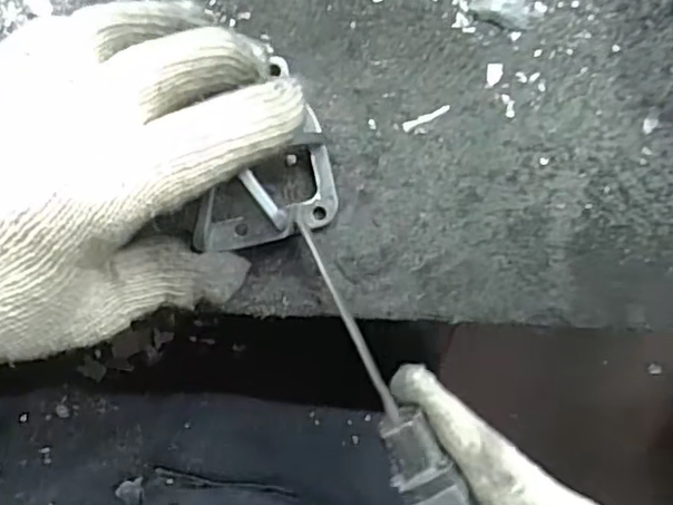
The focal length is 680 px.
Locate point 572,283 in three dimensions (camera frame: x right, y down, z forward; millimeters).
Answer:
(104, 14, 304)

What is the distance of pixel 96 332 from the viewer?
0.248 m

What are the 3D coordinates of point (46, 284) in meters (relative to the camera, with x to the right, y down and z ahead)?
(-0.094, 0.010, 0.215)

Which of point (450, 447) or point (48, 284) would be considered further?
point (450, 447)

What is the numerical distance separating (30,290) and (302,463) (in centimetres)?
23.3

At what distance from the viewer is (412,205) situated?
29.6 centimetres

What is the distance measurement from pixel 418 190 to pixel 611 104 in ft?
0.308

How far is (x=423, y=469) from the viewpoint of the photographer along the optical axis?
0.887ft

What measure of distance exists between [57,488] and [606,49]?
34.4cm

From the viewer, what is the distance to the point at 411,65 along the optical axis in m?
0.293

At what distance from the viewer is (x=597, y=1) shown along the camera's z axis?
30.0 centimetres

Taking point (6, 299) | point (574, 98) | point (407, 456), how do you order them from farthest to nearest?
point (574, 98) > point (407, 456) > point (6, 299)

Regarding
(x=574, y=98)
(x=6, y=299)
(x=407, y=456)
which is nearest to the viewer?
(x=6, y=299)

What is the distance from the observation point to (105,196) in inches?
8.21

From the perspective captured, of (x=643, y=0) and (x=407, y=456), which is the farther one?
(x=643, y=0)

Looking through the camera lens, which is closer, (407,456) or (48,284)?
(48,284)

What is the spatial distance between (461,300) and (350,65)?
0.113 meters

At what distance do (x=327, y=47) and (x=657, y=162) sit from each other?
156 mm

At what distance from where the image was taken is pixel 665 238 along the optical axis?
1.006 feet

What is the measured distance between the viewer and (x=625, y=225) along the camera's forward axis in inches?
12.04

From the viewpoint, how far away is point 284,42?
0.287 metres

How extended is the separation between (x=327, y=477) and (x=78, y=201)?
25.8cm

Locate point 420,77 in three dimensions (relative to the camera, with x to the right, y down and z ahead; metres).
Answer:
(0.036, -0.076, 0.294)
